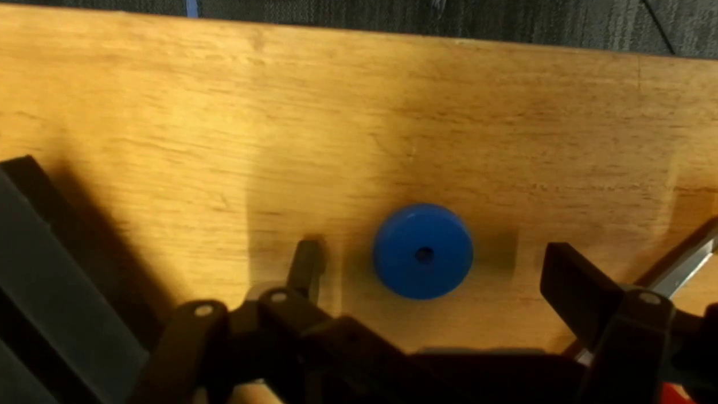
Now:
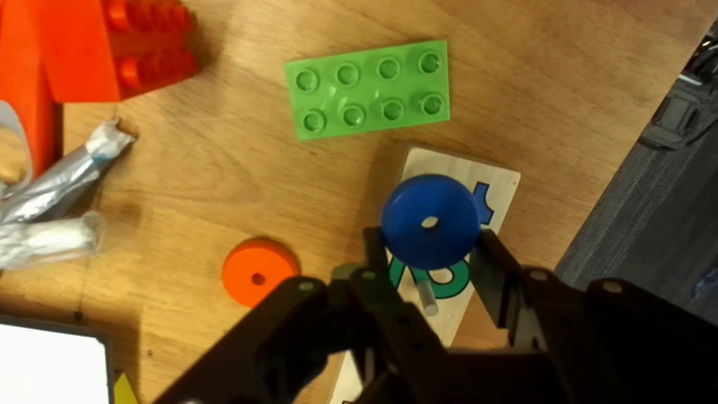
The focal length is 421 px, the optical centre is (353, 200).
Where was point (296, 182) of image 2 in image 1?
out of view
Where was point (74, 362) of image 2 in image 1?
out of view
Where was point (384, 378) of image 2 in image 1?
on the gripper
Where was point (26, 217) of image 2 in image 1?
out of view
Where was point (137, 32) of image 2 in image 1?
out of view
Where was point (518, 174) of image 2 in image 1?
out of view
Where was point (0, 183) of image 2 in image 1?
out of view
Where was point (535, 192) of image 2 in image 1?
out of view
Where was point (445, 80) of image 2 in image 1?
out of view
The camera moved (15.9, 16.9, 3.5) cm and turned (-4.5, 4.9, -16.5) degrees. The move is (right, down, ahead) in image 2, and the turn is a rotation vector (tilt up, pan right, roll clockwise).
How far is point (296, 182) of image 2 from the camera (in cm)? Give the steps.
Match in image 1: out of view, so can't triangulate
Estimated depth ≈ 20.4 cm
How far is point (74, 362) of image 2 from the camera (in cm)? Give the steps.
Match in image 1: out of view, so can't triangulate
Estimated depth ≈ 20.9 cm
